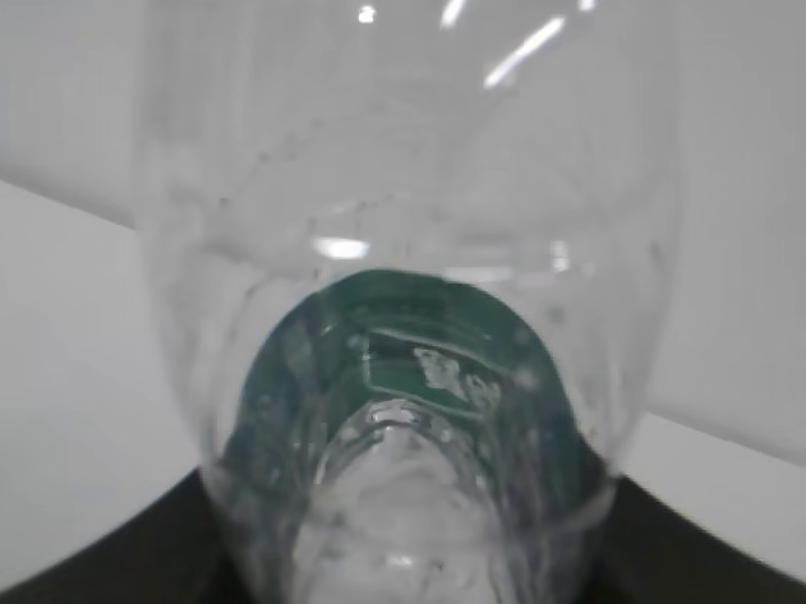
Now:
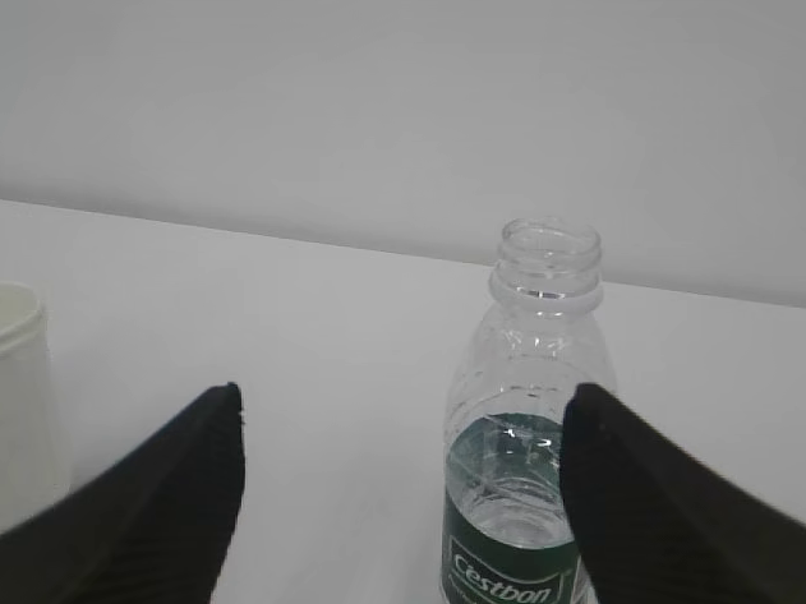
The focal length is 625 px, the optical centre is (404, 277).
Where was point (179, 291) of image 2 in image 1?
[53, 286]
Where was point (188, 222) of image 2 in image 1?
[85, 209]
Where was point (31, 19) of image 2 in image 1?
out of view
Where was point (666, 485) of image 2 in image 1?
on the gripper
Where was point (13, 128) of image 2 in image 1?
out of view
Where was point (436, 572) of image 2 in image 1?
out of view
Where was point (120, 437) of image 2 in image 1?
out of view
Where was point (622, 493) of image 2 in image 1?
on the gripper
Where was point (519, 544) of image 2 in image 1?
out of view
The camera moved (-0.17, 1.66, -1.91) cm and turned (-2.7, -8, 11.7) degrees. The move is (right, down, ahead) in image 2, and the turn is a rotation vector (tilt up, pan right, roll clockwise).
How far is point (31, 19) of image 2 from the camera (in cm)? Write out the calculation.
In image 1: out of view, so can't triangulate
Depth ≈ 55.1 cm
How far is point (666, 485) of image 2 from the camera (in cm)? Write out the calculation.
In image 1: it moves with the camera, so can't triangulate
Depth ≈ 8.2 cm
